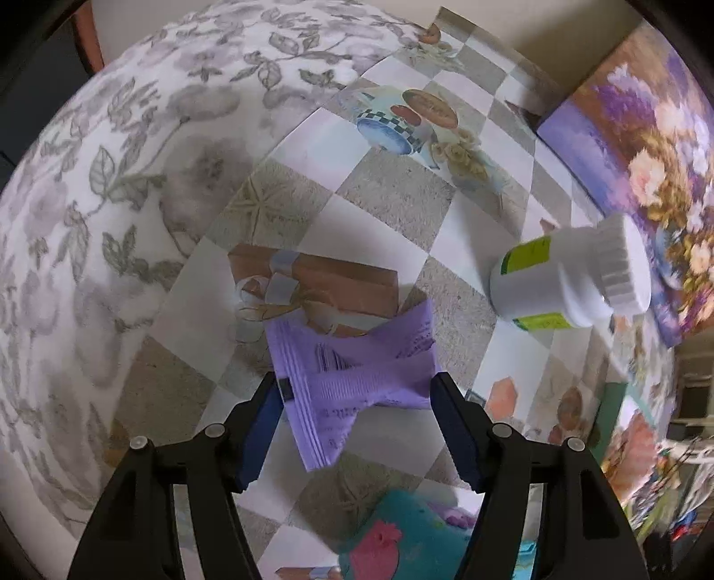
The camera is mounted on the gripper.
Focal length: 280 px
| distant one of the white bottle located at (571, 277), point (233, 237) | point (233, 237) |
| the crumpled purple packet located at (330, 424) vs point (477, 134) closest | crumpled purple packet located at (330, 424) |
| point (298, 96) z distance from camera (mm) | 156 |
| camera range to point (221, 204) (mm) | 135 |
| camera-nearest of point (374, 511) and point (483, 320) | point (374, 511) |
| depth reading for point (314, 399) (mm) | 105 |
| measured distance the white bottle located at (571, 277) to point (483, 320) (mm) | 70 |
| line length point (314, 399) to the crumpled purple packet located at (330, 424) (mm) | 13 |
